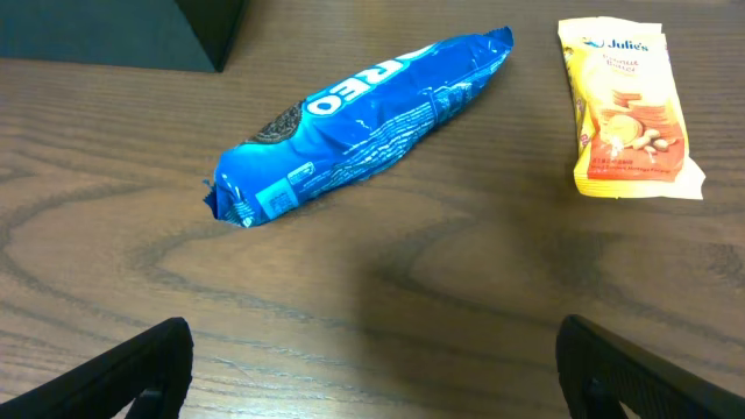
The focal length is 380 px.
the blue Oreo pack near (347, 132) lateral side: left
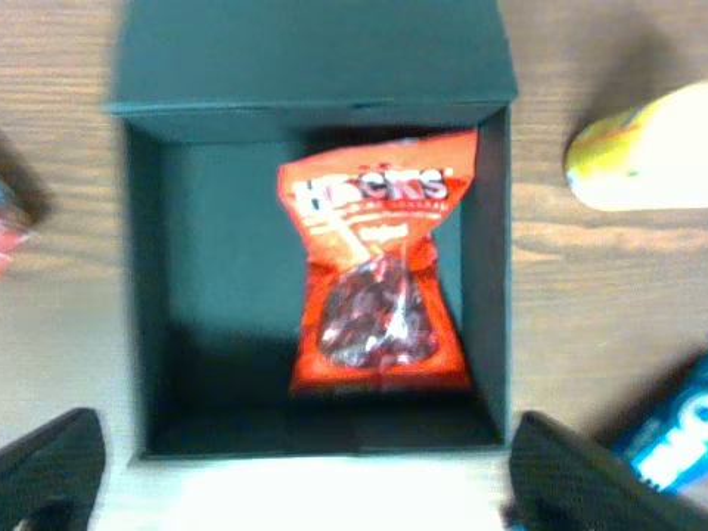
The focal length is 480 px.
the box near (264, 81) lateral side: left
